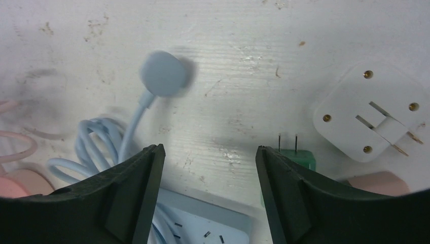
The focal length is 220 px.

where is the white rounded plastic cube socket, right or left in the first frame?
right
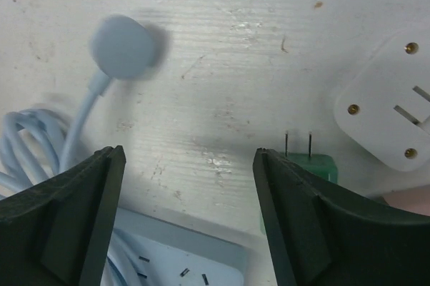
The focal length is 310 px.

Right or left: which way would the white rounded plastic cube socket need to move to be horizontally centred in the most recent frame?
left
